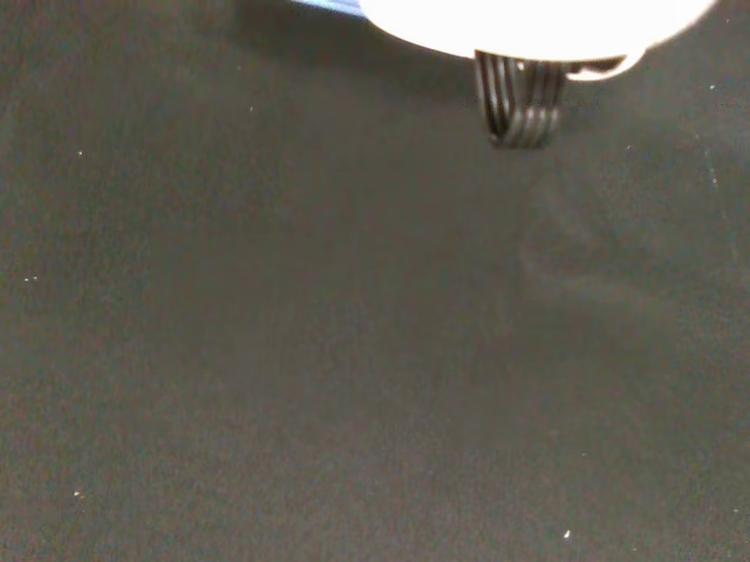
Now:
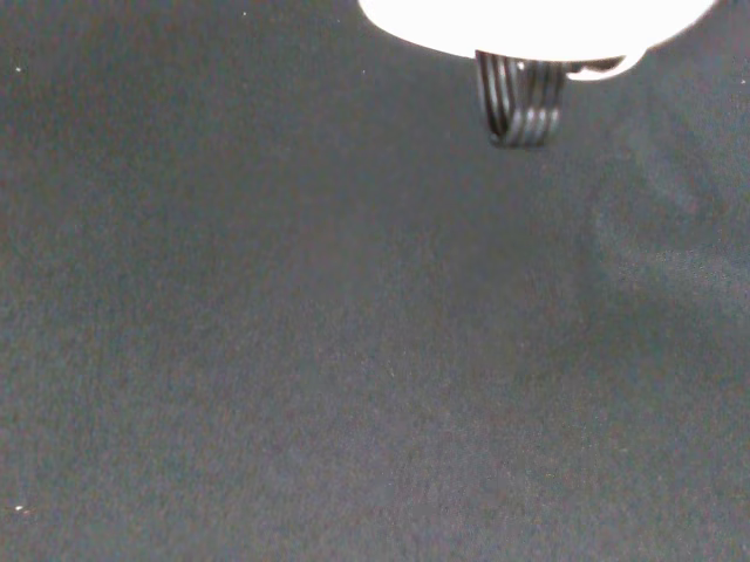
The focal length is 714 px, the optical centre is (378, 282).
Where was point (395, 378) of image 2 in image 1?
[371, 380]
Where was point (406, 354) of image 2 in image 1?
[379, 360]
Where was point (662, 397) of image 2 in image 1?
[579, 390]
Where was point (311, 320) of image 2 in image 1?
[305, 336]
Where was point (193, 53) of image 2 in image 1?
[215, 137]
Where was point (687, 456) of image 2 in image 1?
[601, 436]
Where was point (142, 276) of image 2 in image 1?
[175, 305]
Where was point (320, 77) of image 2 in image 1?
[310, 153]
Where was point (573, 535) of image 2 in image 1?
[515, 502]
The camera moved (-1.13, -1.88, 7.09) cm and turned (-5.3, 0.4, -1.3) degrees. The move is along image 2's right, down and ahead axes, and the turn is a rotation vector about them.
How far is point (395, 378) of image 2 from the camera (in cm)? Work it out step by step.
Same point in image 1: (371, 380)
Lens distortion: small
With the camera's turn undone = (371, 380) rotated by (5.3, -0.4, 1.3) degrees = (365, 313)
Parallax in y = 313 - 378 = -65 px
Pixels from centre = 313 - 282 = 31 px
Depth = (focal length × move down - pixels from centre × move ahead) / parallax = (714 × (-1.88) - 31 × 7.09) / (-65) = (-1342.32 - 219.79) / (-65) = -1562.11 / (-65) = 24.0 cm
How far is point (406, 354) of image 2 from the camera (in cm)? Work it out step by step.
Same point in image 1: (379, 360)
Lens distortion: small
With the camera's turn undone = (379, 360) rotated by (5.3, -0.4, 1.3) degrees = (373, 294)
Parallax in y = 294 - 354 = -60 px
Pixels from centre = 294 - 282 = 12 px
Depth = (focal length × move down - pixels from centre × move ahead) / parallax = (714 × (-1.88) - 12 × 7.09) / (-60) = (-1342.32 - 85.08) / (-60) = -1427.4 / (-60) = 23.8 cm
